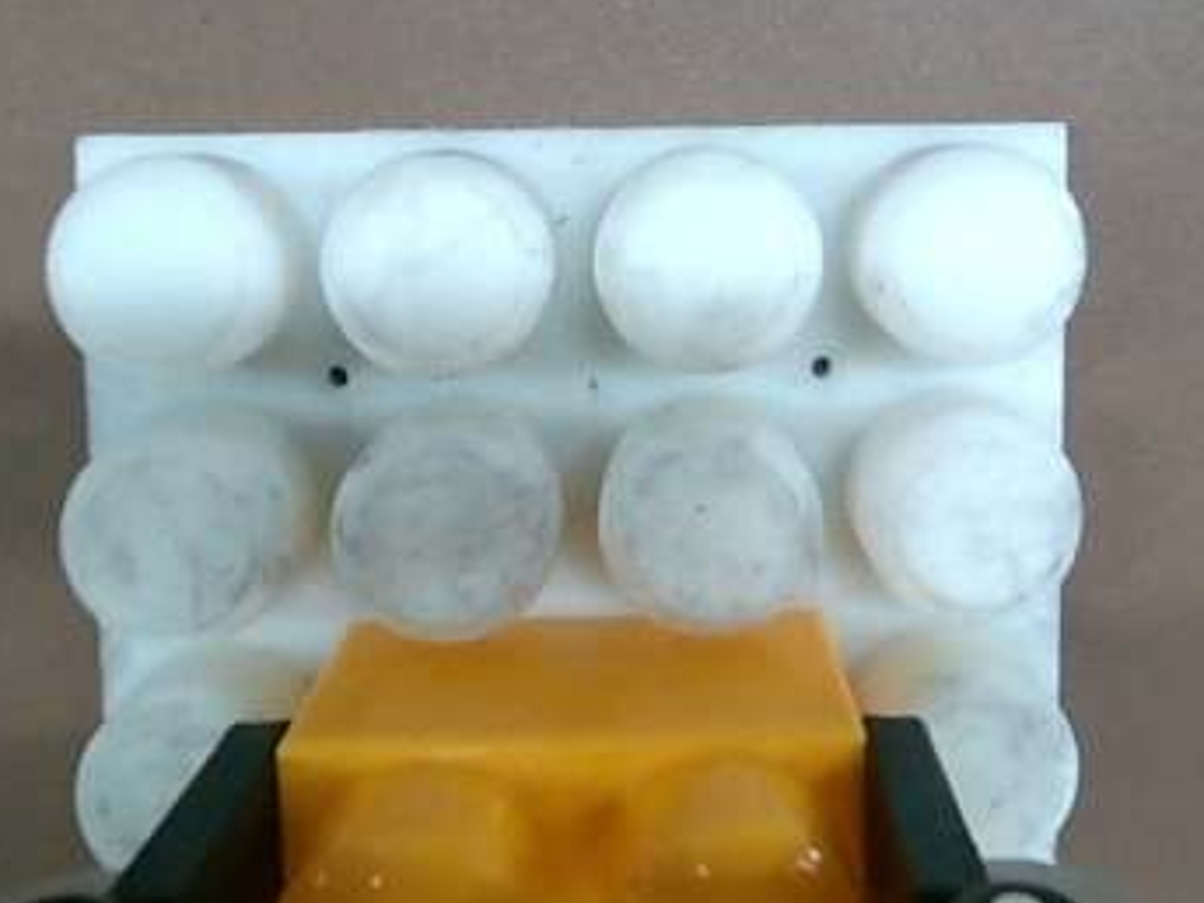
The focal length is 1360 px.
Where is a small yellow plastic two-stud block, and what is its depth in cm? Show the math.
Location: (572, 866)
Edge pixels: (285, 850), (866, 850)
Apparent size = 866 - 285 = 581 px
True size ≈ 6.0 cm
Distance = focal length · true size / apparent size = 1360 · 6.0 / 581 = 14.0 cm
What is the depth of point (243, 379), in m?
0.172
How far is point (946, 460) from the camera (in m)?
0.162
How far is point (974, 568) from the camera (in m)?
0.161
